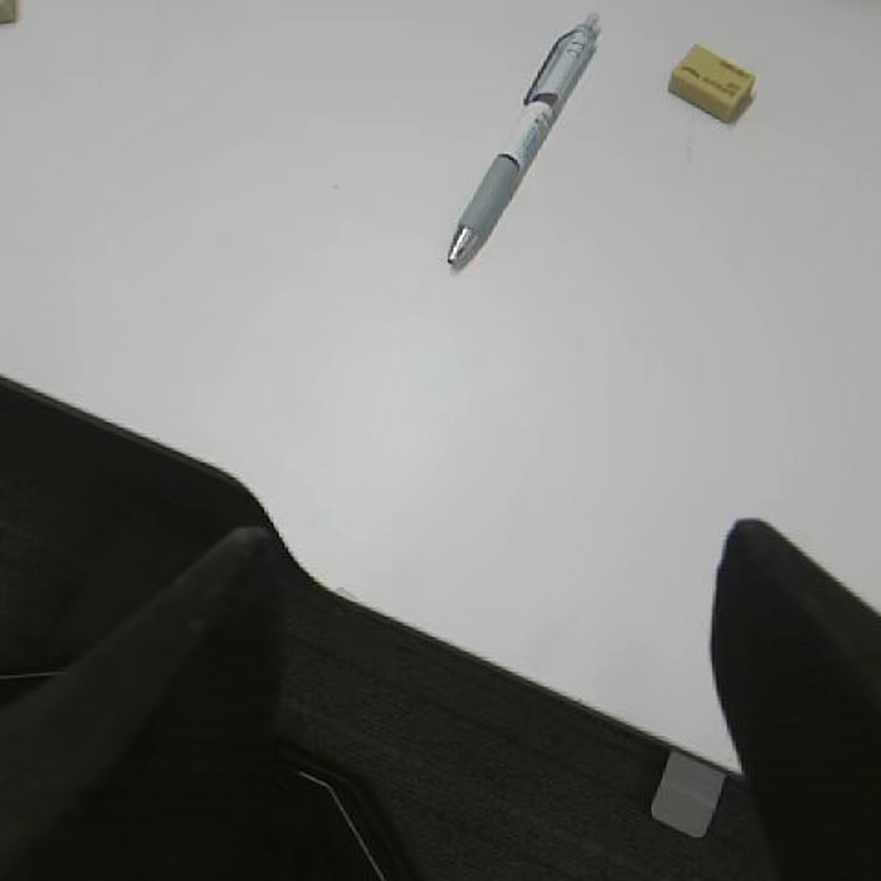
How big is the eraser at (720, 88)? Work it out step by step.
True span ≈ 3.3 cm
Edges: (680, 66), (746, 102)
Apparent span = √((746 - 680)² + (102 - 66)²) = 75 px
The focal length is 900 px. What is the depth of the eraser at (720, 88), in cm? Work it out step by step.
Depth = focal length × true span / apparent span = 900 × 3.3 / 75 = 39.6 cm
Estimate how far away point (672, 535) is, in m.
0.325
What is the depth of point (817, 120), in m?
0.402
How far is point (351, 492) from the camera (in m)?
0.329
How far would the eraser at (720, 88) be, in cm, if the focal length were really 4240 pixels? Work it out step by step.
Depth = focal length × true span / apparent span = 4240 × 3.3 / 75 = 186.6 cm
